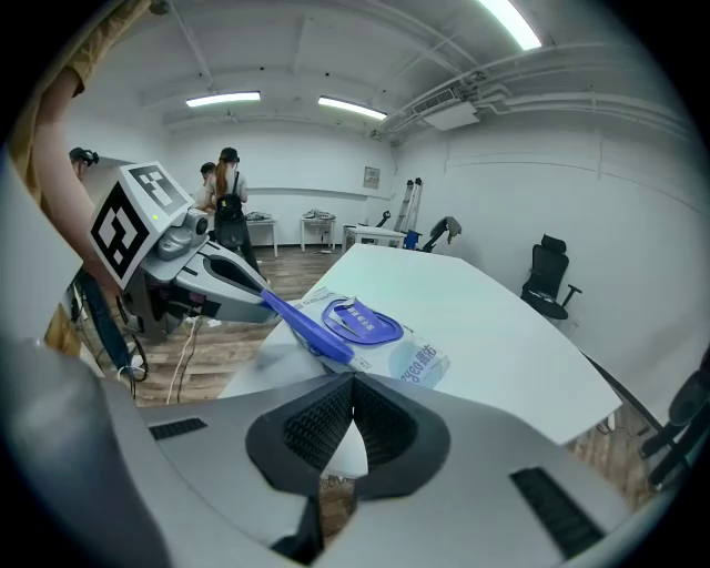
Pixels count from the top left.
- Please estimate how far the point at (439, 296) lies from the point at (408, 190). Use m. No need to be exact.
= 4.1
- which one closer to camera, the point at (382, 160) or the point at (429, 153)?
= point at (429, 153)
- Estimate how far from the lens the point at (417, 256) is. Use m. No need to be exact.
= 0.8
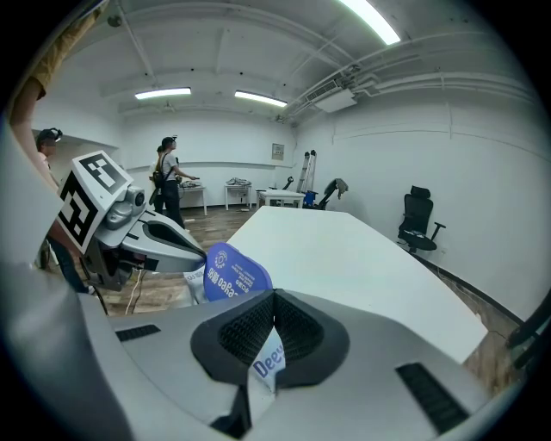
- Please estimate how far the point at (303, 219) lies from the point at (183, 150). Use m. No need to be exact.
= 4.2
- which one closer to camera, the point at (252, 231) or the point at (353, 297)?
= point at (353, 297)
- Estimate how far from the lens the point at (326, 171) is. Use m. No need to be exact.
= 3.3
